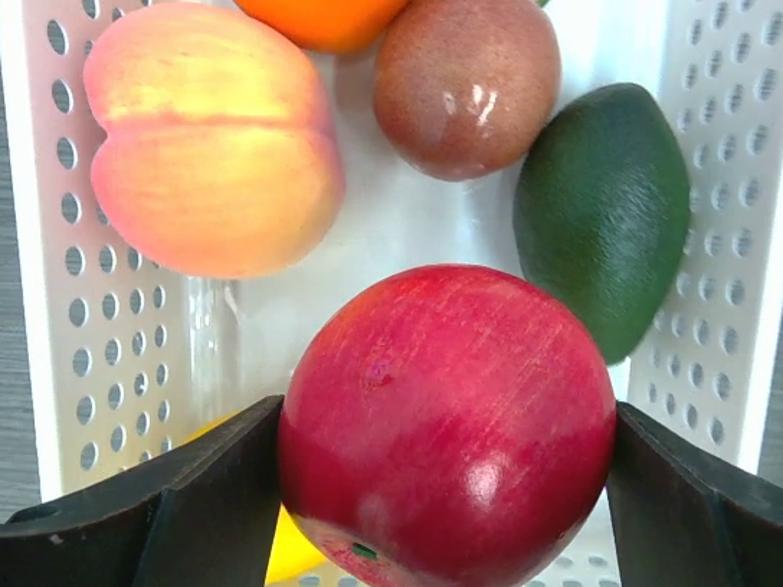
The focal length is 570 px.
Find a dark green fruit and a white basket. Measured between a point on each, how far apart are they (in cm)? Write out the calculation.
Dark green fruit: at (600, 205), depth: about 17.5 cm
White basket: at (127, 380), depth: about 19.0 cm
Offset in the image plane: about 16.6 cm
Depth offset = 19.0 - 17.5 = 1.5 cm
Distance = sqrt(offset in the image plane^2 + depth offset^2) = sqrt(16.6^2 + 1.5^2) = 16.7 cm
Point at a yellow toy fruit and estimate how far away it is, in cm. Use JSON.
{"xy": [294, 554], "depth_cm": 18.8}
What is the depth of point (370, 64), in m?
0.216
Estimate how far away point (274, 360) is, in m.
0.237
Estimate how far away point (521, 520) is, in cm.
10.6
